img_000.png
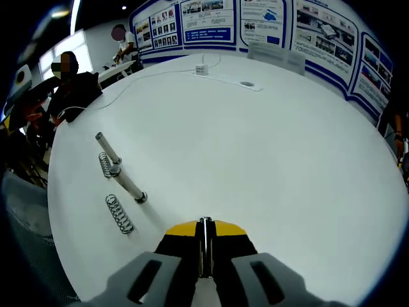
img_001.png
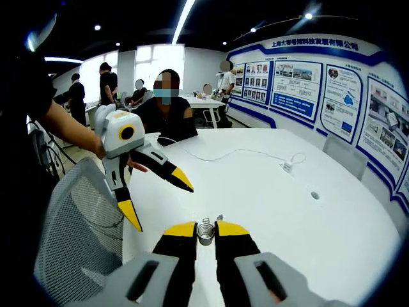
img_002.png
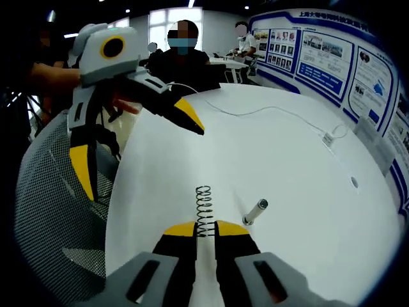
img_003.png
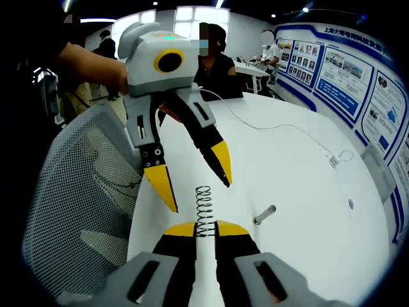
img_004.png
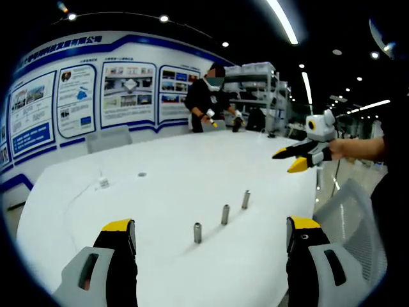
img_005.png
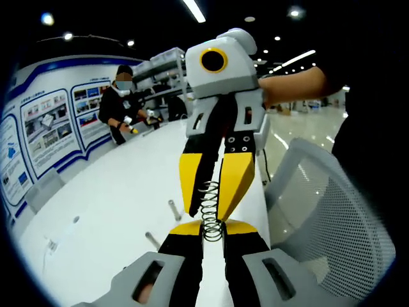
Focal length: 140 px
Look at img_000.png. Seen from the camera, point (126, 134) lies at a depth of 8.6 inches.
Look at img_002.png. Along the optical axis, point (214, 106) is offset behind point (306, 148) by 4.8 inches.
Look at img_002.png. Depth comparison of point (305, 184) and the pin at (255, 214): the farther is point (305, 184).
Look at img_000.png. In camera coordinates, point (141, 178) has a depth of 6.2 inches.
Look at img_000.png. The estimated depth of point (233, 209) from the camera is 5.1 inches.
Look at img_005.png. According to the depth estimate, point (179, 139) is 34.9 inches from the camera.
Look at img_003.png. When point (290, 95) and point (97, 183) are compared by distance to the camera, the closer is point (97, 183).
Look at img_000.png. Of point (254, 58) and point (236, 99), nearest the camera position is point (236, 99).
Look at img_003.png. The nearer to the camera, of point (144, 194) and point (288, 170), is point (144, 194).
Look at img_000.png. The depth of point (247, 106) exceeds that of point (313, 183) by 4.7 inches.
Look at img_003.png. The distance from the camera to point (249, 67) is 74.1 inches.
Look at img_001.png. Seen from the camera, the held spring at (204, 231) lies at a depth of 4.2 inches.
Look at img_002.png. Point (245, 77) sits 83.7 inches from the camera.
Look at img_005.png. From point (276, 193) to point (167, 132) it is 43.0 inches.
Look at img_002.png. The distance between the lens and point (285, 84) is 90.5 inches.
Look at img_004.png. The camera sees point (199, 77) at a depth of 100.3 inches.
